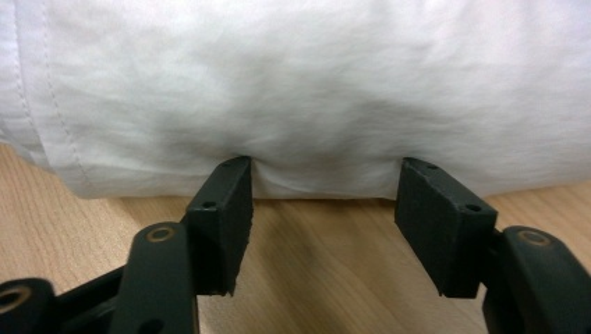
- the depth at the spot at (375, 141)?
A. 1.9 cm
B. 8.8 cm
C. 5.3 cm
D. 3.1 cm
- B
- Depth estimate for the spot at (540, 169), please.
A. 16.9 cm
B. 5.0 cm
C. 9.2 cm
D. 2.7 cm
- C
- Would you say the spot at (265, 71) sits under 4 cm away from the camera?
A. No
B. Yes
- A
- How far off is the spot at (537, 25) from whoever took this picture?
A. 4.4 cm
B. 6.3 cm
C. 9.1 cm
D. 3.0 cm
- C
- What's the depth to the spot at (381, 93)?
A. 4.9 cm
B. 9.0 cm
C. 2.7 cm
- B
- In this picture, how far from the camera is the spot at (427, 262)?
A. 1.7 cm
B. 17.2 cm
C. 8.0 cm
D. 3.7 cm
- C
- Find the distance between the spot at (503, 159) and the camera.
A. 18.2 cm
B. 8.9 cm
C. 37.0 cm
D. 4.4 cm
- B
- Please compute the straight-line distance between the spot at (503, 159) and the spot at (265, 71).
A. 7.5 cm
B. 13.6 cm
- A
